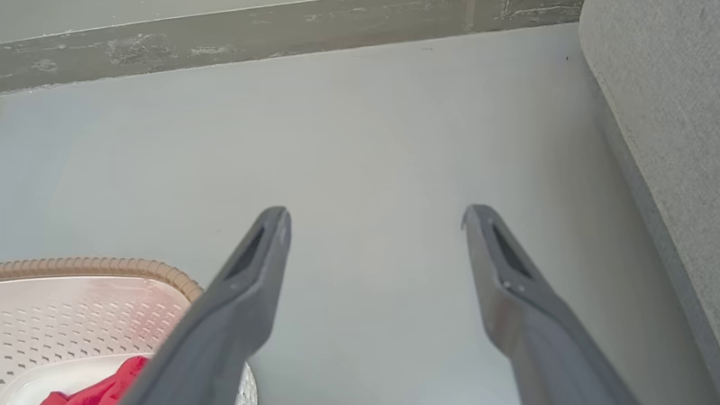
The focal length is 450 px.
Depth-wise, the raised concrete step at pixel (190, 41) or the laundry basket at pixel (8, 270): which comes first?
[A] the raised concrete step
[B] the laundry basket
B
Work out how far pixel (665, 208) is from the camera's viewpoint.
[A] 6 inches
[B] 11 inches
B
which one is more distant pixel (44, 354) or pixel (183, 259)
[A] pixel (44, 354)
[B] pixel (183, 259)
B
